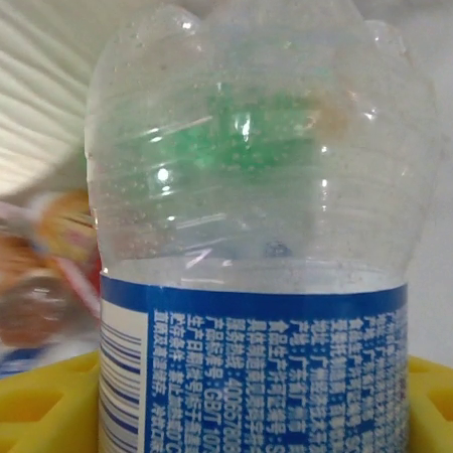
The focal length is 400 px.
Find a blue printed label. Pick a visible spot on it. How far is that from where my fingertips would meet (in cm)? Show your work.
Where the fingertips would meet: pixel (243, 367), depth ≈ 9.3 cm
Blue printed label: pixel (211, 371), depth ≈ 5.5 cm
Forward = object depth − fingertip depth = 5.5 − 9.3 = -3.8 cm
Right of the fingertips ≈ -0.5 cm
Down from the fingertips ≈ -1.4 cm
Distance = √(forward² + right² + down²) = √((-3.8)² + (-0.5)² + (-1.4)²) = 4.1 cm
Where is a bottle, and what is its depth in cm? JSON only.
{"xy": [204, 247], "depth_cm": 6.6}
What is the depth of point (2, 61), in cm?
21.3
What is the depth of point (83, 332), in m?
0.270
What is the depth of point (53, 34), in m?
0.234
